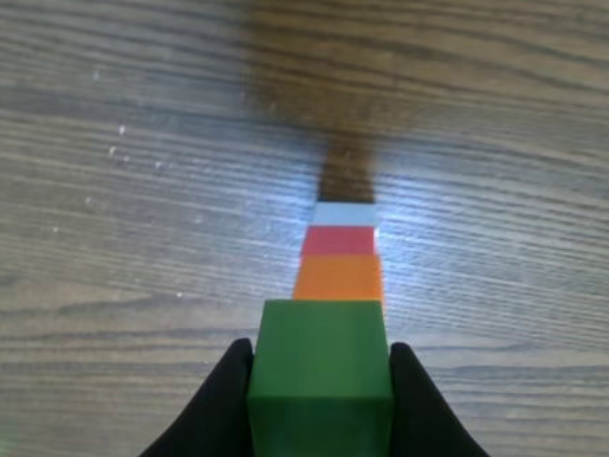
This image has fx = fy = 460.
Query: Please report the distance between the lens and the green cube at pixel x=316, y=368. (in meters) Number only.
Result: 0.086
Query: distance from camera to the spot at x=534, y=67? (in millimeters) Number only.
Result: 168
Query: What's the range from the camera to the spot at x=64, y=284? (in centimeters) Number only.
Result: 23.0
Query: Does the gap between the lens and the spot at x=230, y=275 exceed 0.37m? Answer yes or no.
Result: no
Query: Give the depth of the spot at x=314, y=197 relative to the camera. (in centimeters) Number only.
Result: 19.8
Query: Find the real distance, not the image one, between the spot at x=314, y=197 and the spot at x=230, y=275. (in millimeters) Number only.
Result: 57
